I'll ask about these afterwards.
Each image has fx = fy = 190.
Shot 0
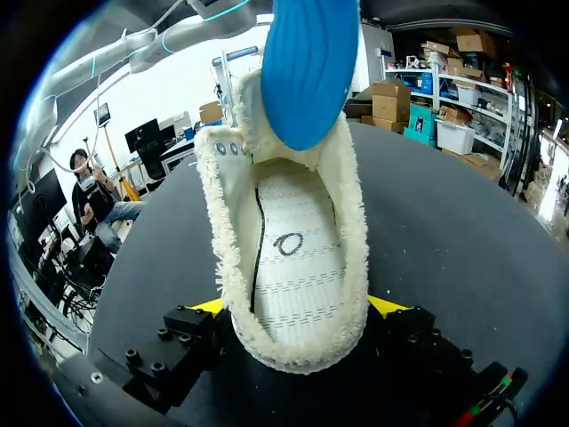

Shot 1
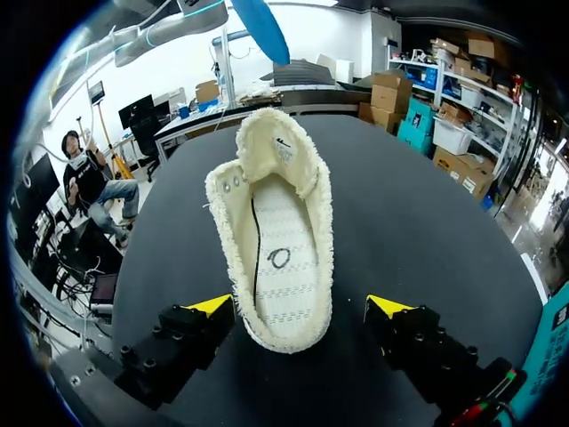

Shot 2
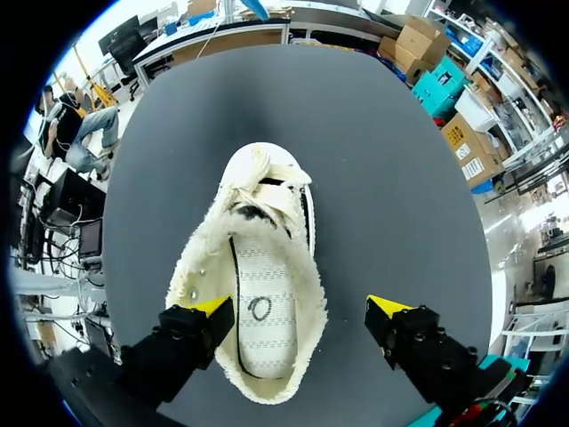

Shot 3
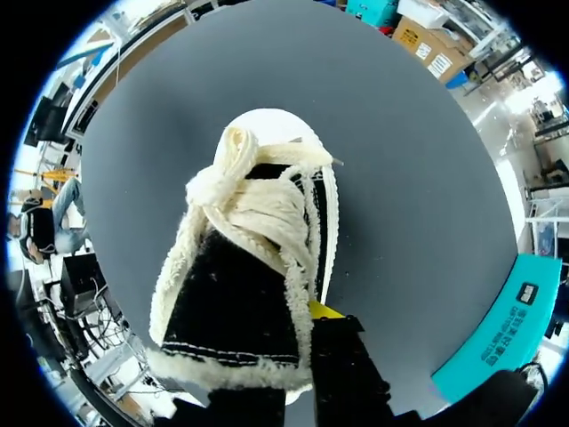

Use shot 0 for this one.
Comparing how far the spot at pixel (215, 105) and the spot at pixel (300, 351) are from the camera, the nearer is the spot at pixel (300, 351).
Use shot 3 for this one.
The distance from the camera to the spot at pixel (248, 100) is 0.19 meters.
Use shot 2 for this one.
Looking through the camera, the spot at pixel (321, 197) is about 0.22 meters away.
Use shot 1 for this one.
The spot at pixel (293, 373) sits 0.12 meters from the camera.
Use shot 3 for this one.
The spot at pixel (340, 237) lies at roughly 0.19 meters from the camera.
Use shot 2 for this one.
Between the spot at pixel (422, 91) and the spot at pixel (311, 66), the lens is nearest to the spot at pixel (311, 66).
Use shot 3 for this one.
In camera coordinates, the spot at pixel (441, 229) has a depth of 0.19 meters.
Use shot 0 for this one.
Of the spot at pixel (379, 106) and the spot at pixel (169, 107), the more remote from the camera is the spot at pixel (169, 107).
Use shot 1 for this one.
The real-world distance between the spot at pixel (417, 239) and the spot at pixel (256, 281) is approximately 0.20 meters.
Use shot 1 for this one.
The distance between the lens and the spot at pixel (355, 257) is 0.20 meters.
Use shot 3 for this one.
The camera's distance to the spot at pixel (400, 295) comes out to 0.19 meters.
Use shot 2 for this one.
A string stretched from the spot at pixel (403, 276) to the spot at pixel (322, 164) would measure 0.18 meters.
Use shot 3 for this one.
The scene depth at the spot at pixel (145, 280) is 0.19 meters.
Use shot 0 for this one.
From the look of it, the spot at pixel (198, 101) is 2.20 meters from the camera.
